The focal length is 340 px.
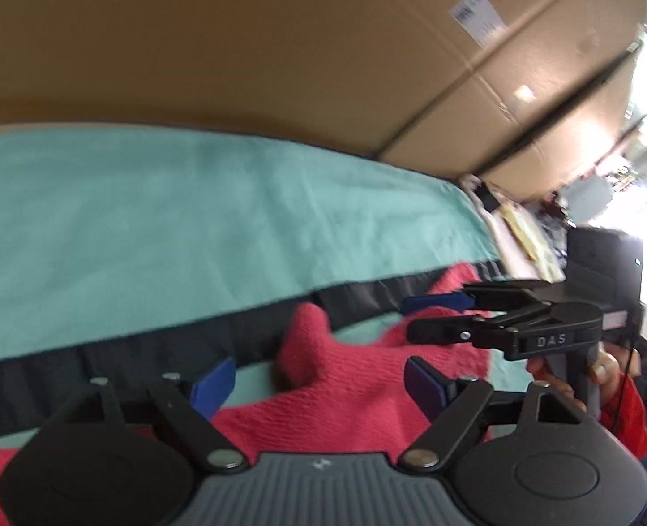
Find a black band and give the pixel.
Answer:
[90, 366]

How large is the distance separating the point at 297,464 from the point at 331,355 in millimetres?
122

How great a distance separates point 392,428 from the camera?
17.8 cm

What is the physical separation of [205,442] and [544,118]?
0.72 m

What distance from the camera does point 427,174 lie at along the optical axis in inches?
20.50

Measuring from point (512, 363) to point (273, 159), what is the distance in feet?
1.23

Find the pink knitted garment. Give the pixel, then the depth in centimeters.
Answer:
(359, 385), 17.9 centimeters

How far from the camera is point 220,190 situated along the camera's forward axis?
22.4 centimetres

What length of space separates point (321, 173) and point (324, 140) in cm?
5.4

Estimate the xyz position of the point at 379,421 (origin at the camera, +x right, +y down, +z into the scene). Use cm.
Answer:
(3.2, 9.1, 17.5)

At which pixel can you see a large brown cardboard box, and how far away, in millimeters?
(269,57), 212 millimeters

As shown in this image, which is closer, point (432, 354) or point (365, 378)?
point (365, 378)

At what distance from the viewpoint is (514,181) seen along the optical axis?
0.75m

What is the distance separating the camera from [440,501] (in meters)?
0.04

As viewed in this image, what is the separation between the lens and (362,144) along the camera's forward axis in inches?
14.53

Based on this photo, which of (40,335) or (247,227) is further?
(247,227)

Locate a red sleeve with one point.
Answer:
(628, 411)

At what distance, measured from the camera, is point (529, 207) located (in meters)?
1.20

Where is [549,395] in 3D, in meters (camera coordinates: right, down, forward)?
(0.069, 0.039, 0.078)

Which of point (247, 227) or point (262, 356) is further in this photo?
point (247, 227)

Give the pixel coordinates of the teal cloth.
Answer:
(179, 232)

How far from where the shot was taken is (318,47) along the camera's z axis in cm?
22.0
